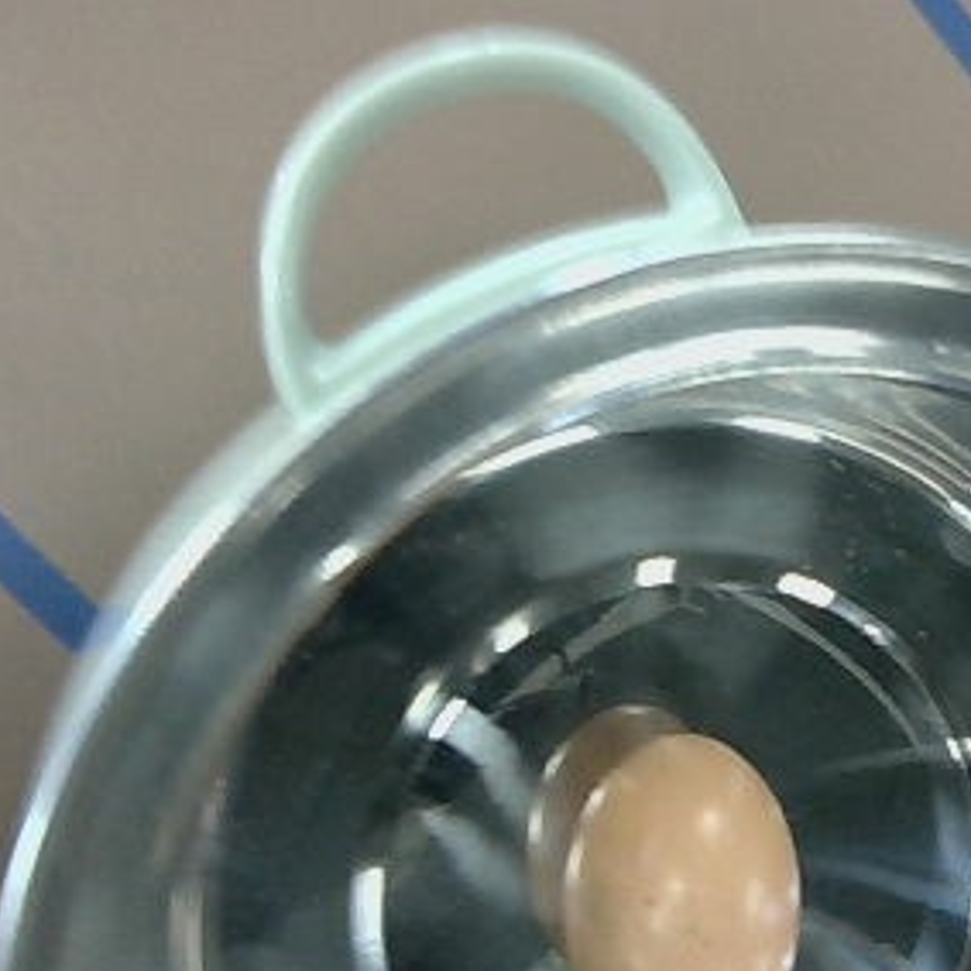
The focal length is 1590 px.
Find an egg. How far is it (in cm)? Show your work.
Pixel: (660, 845)
Edge pixels: (553, 943), (785, 823)
Span in pixels = √((785 - 553)² + (943 - 823)²) = 261 px
Physical span ≈ 4.8 cm
Depth = focal length × physical span / span in pixels = 1590 × 4.8 / 261 = 29.2 cm
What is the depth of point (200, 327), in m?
0.326
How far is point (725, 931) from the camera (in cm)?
27.0
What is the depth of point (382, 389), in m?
0.213
